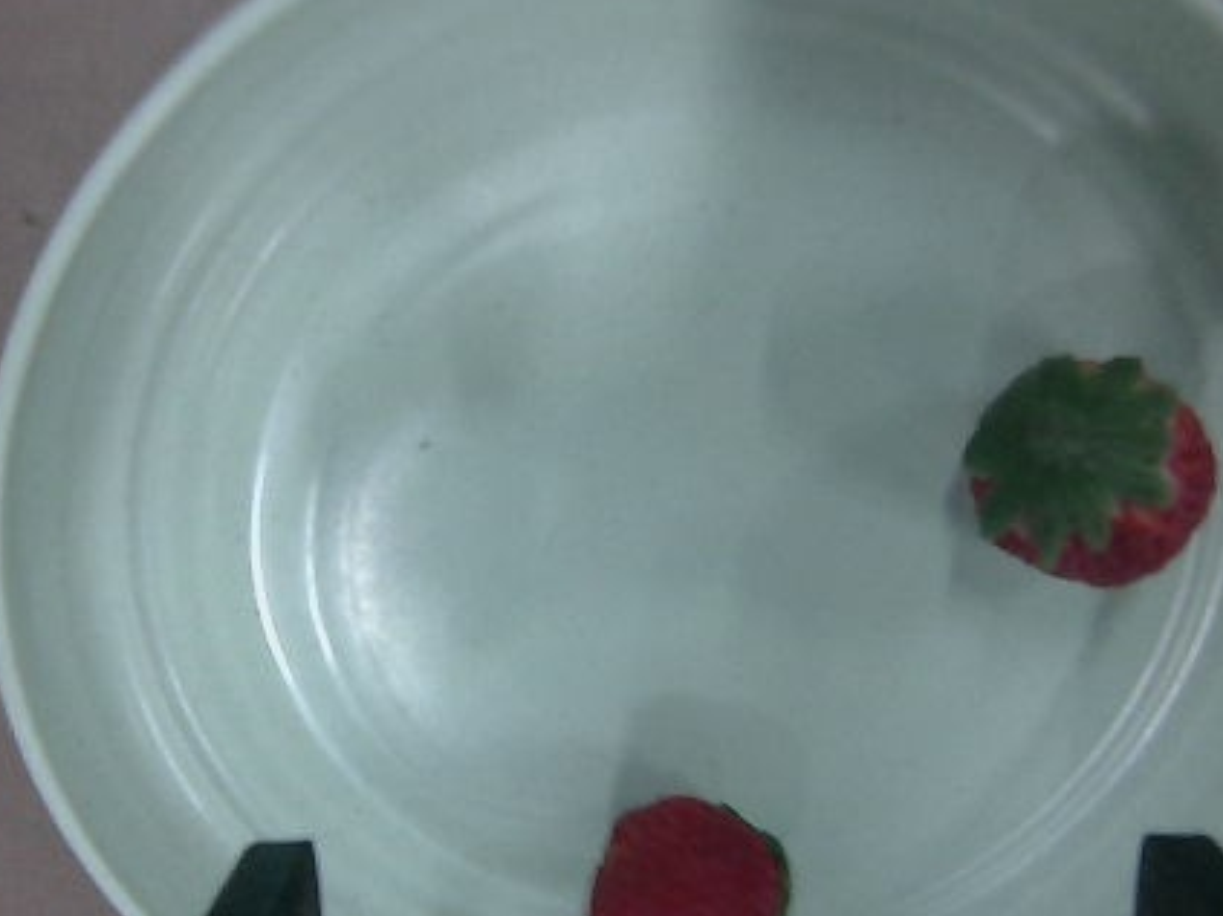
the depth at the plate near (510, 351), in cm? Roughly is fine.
19 centimetres
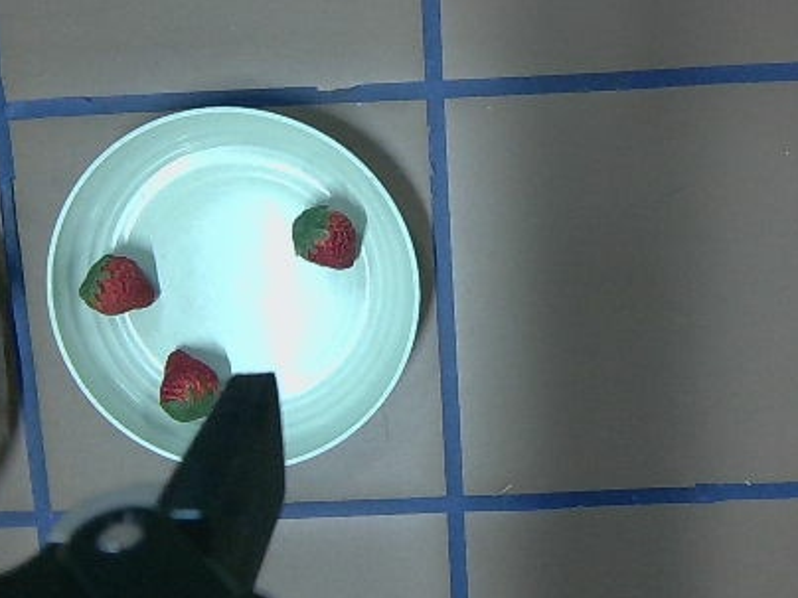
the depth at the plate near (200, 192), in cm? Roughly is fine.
50 centimetres
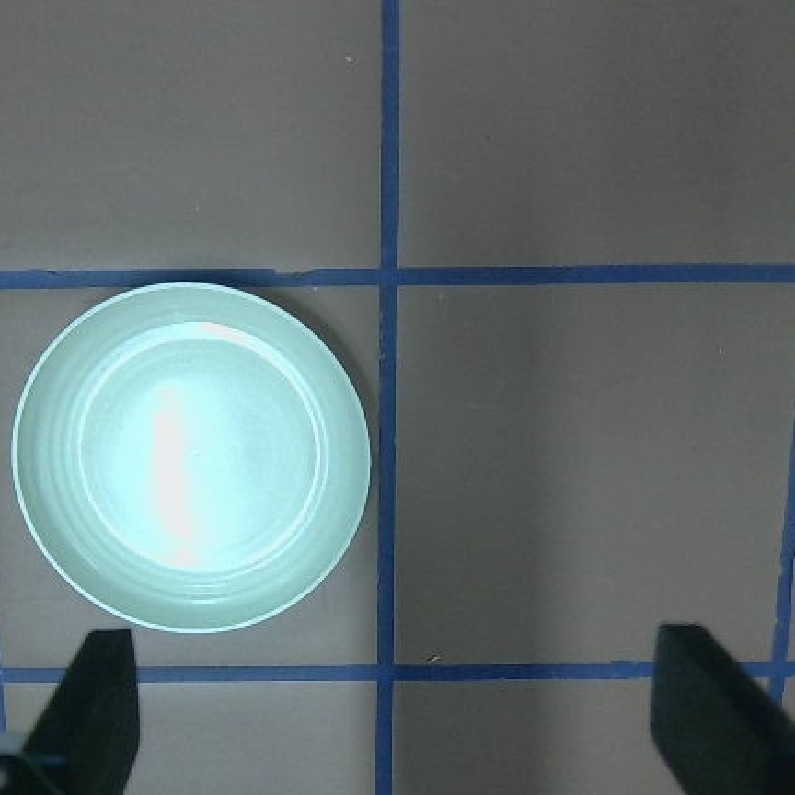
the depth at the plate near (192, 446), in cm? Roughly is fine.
49 centimetres
